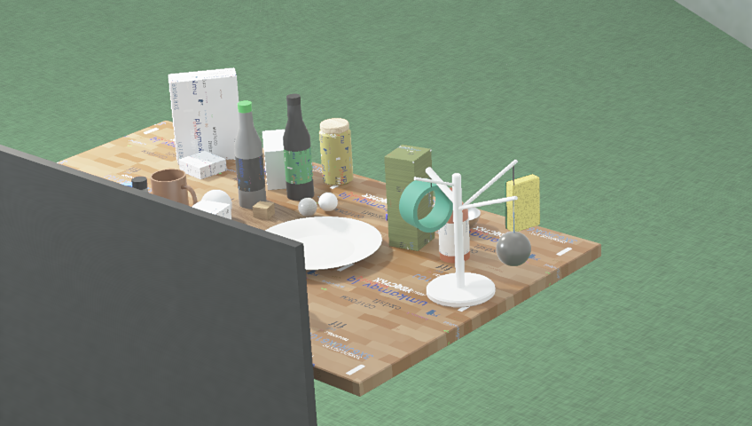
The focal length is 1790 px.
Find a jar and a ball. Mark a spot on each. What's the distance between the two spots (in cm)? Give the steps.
Jar: at (336, 152), depth ≈ 393.4 cm
Ball: at (328, 201), depth ≈ 381.6 cm
Difference across the image ≈ 11.1 cm
Depth difference = 393.4 - 381.6 = 11.8 cm
Straight-line distance = √(difference across the image² + depth difference²) = √(11.1² + 11.8²) = 16.2 cm
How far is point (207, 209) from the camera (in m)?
3.685
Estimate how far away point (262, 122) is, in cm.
688.4
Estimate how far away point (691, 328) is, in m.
5.098
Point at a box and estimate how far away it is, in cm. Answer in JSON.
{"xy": [274, 159], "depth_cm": 394.3}
